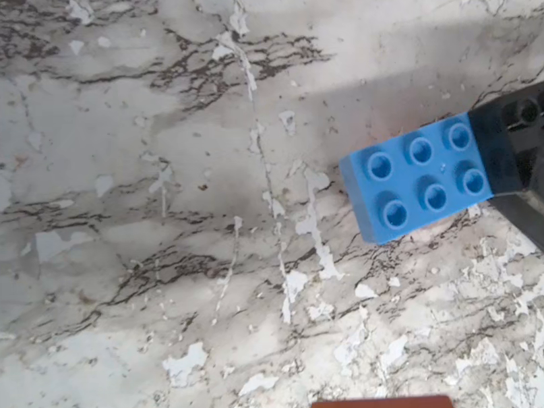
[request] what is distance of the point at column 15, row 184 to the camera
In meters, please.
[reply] 0.184
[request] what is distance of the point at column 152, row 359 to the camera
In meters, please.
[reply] 0.185
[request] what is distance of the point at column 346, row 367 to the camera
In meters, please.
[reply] 0.189
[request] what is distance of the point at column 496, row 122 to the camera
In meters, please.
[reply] 0.145
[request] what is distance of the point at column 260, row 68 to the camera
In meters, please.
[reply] 0.190
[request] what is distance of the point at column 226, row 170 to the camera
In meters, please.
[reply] 0.188
